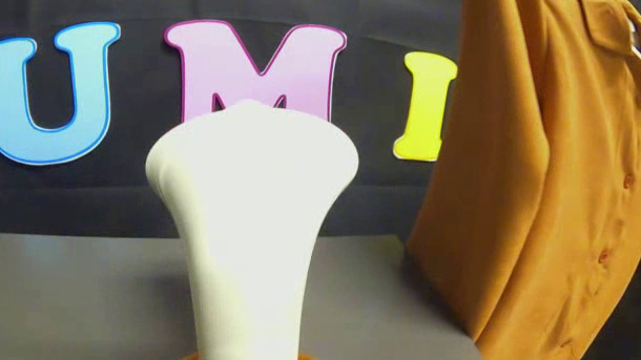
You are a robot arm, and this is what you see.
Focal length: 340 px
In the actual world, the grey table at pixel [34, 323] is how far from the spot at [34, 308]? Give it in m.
0.021

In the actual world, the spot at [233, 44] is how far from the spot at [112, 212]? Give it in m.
0.444

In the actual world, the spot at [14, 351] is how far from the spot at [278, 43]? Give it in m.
0.652

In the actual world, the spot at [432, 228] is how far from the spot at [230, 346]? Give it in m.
0.253

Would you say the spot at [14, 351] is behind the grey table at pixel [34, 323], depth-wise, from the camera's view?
no

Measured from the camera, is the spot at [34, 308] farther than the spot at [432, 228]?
no

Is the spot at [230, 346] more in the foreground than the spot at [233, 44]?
yes

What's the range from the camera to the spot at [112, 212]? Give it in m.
0.592

